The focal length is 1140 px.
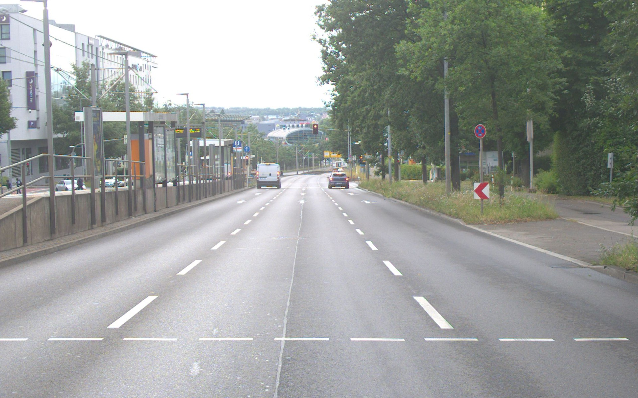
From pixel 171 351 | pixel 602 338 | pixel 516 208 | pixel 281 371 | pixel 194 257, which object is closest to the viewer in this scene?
pixel 281 371

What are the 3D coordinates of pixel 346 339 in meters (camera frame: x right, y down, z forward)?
(0.28, 1.35, 10.73)

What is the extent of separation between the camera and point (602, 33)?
160 feet

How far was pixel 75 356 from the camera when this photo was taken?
9.71m

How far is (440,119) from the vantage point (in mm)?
47622

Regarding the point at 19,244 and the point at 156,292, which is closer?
the point at 156,292

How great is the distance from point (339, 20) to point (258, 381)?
133ft

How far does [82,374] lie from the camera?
8.83 m

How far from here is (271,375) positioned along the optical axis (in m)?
8.71

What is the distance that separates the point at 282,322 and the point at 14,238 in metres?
10.4

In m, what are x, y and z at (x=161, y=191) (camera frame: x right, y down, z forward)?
(-5.54, -0.11, 40.70)

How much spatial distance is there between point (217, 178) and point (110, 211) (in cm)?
3135

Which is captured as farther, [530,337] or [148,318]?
[148,318]

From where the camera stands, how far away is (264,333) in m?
11.2

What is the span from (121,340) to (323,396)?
319 centimetres

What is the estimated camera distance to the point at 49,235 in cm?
2363

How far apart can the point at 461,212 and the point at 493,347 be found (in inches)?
1098

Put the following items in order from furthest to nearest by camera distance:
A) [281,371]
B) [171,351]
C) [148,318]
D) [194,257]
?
[194,257] > [148,318] > [171,351] > [281,371]

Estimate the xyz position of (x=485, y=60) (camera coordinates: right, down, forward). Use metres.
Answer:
(5.59, -4.43, 37.65)

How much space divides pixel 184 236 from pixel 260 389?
772 inches

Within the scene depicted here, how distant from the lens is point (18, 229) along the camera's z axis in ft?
69.5

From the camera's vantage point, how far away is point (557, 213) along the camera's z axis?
1412 inches

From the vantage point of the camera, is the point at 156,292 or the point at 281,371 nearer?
the point at 281,371
